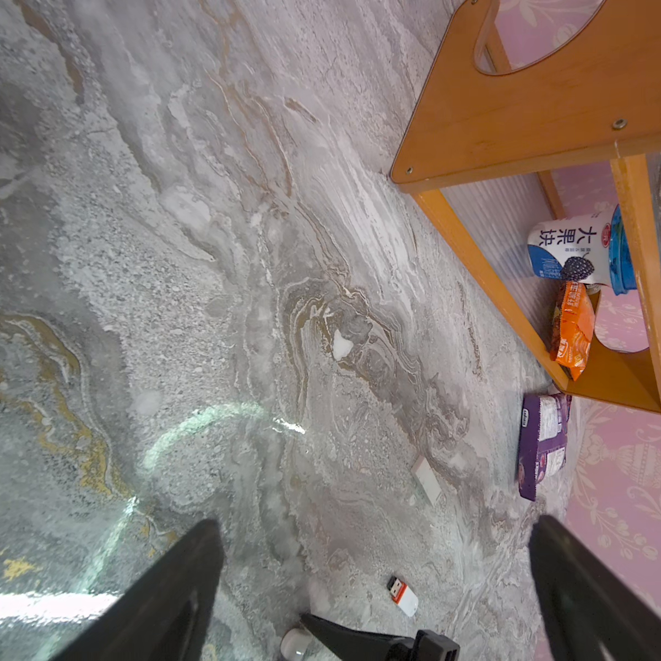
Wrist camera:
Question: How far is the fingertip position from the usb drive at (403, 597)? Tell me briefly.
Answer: 31.5 centimeters away.

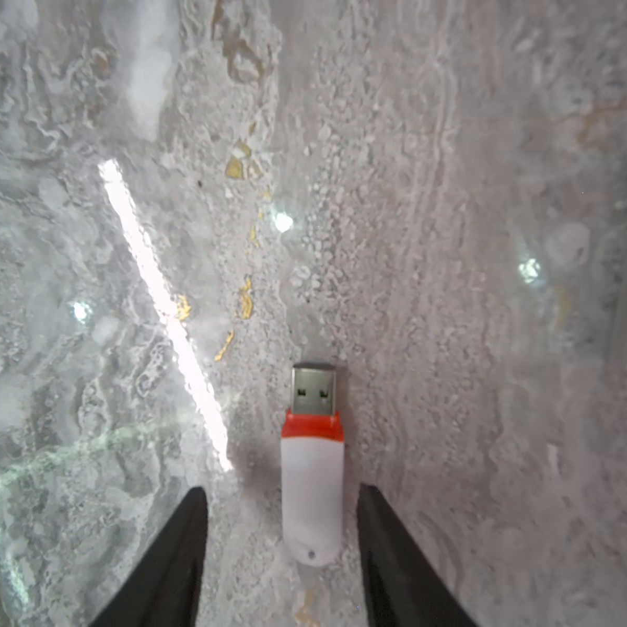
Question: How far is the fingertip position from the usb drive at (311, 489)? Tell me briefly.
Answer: 0.9 centimeters away.

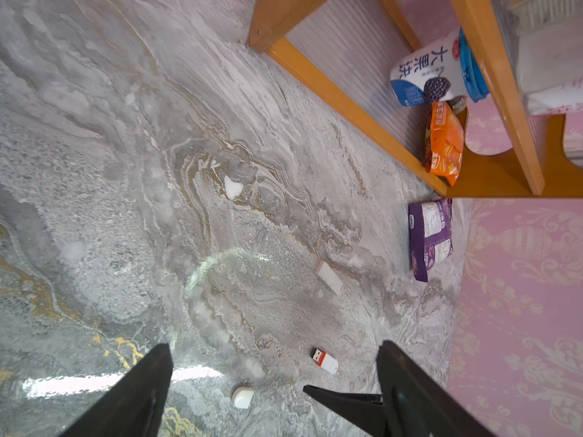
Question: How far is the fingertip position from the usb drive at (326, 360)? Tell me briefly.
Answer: 26.6 centimeters away.

